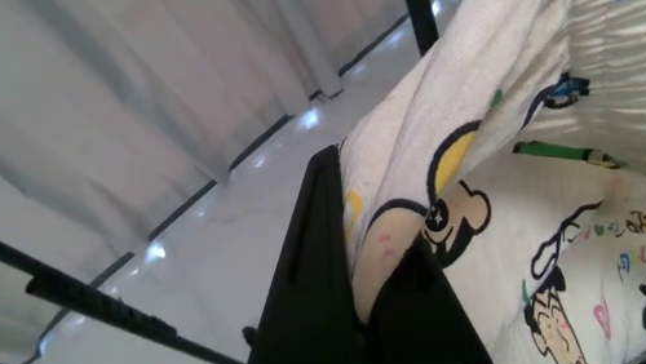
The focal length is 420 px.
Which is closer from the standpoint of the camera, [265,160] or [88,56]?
[88,56]

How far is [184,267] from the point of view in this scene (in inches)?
56.19

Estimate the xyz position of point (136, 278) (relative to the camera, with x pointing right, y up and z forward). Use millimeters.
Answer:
(-673, -347, 1489)

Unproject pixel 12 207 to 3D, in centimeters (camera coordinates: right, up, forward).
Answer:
(-93.0, -7.6, 120.8)

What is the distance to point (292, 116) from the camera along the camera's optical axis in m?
1.599

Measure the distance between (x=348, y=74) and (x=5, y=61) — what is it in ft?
3.645

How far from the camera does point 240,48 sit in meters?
1.401

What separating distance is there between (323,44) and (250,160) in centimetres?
50.7

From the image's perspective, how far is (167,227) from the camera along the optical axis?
1550 millimetres

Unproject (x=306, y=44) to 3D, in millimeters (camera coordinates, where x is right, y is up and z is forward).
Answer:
(-55, 473, 1424)

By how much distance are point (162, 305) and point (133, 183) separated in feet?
1.395

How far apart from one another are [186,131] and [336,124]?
53.4cm

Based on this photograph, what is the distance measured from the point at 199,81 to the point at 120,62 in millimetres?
265

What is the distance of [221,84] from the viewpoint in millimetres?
1443

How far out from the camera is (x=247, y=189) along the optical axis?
4.992ft

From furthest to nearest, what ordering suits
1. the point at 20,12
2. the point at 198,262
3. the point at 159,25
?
the point at 198,262
the point at 159,25
the point at 20,12

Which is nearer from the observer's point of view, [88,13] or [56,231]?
[88,13]

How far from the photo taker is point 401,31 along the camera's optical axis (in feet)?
5.450

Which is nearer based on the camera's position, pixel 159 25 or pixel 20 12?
pixel 20 12

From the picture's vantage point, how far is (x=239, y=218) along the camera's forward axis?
57.31 inches

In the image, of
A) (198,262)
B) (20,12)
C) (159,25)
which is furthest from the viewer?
(198,262)

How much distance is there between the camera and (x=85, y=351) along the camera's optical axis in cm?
138.5

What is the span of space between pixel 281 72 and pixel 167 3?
1.432ft
